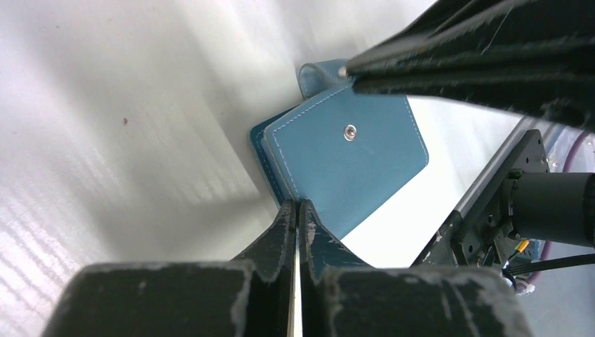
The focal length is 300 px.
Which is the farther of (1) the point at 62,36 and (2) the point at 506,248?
(2) the point at 506,248

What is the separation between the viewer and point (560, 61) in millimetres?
82

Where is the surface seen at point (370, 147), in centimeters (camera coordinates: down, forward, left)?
(-1.3, 17.6, -4.0)

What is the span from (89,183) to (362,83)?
0.116 meters

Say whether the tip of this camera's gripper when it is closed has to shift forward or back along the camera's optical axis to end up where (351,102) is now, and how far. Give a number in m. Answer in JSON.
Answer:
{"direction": "forward", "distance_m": 0.019}

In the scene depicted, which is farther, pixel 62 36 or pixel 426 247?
pixel 426 247

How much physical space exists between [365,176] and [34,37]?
0.155 metres

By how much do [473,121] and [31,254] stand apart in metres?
0.310

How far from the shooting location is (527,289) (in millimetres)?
319

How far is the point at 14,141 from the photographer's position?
10.1 centimetres

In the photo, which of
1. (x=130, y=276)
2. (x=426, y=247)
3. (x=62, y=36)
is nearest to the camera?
(x=130, y=276)

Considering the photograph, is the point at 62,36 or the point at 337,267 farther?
the point at 62,36

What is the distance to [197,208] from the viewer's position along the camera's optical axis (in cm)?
13.5

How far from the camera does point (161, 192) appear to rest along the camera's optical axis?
0.416 ft

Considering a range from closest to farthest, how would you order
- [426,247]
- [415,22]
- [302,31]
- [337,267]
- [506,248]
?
[337,267] < [415,22] < [302,31] < [426,247] < [506,248]

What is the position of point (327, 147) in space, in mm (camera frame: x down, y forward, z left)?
(-11, 160, -13)

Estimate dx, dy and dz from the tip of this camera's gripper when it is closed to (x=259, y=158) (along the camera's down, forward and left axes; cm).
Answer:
(-2.4, -0.1, 1.9)

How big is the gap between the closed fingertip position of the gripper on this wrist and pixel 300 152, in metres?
0.027

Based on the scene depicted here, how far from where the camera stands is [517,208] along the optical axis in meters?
0.269

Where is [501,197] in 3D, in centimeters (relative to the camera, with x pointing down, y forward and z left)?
(2.6, 27.6, -18.2)

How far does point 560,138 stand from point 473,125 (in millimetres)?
210

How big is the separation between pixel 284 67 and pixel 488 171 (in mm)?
230

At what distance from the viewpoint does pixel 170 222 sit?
0.422 feet

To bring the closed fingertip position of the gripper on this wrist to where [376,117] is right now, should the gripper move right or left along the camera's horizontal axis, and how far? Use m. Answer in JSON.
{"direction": "right", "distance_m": 0.045}

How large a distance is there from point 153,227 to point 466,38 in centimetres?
13.4

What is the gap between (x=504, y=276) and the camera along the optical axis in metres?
0.295

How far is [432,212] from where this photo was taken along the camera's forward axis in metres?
0.237
